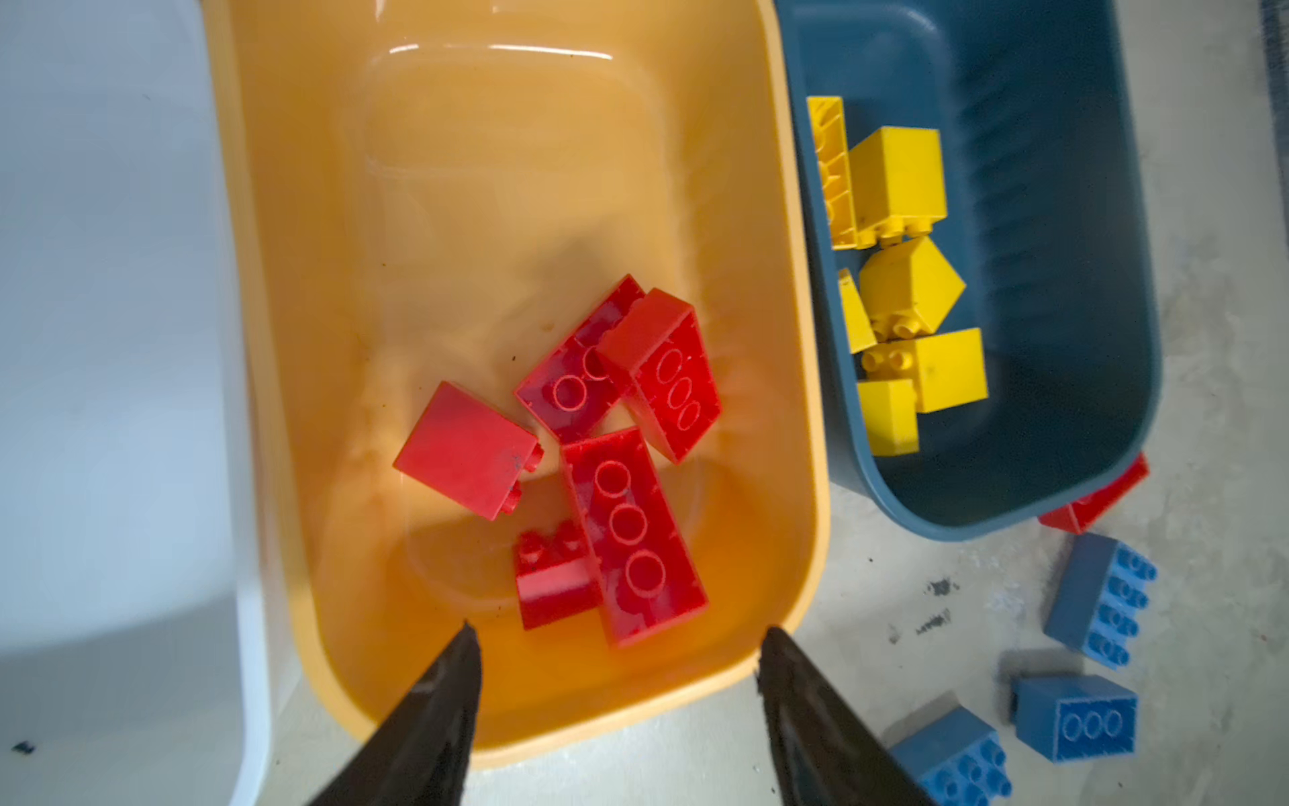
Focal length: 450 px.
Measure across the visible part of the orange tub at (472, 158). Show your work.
Real size: about 16.2 cm
Edges: (254, 393), (812, 329)
Apparent size = sqrt((812 - 254)^2 + (393 - 329)^2) = 562 px
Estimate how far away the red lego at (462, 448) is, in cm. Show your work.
Real size: about 3.8 cm
Edges: (417, 421), (516, 480)
Apparent size = sqrt((516 - 417)^2 + (480 - 421)^2) = 115 px
Depth = focal length * real size / apparent size = 450 * 3.8 / 115 = 14.9 cm
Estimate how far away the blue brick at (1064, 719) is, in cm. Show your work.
Real size: about 6.9 cm
Edges: (1014, 719), (1136, 719)
Apparent size = 1136 - 1014 = 122 px
Depth = focal length * real size / apparent size = 450 * 6.9 / 122 = 25.5 cm
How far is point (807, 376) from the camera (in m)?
0.152
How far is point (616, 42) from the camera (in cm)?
19.0
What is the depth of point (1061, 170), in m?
0.213
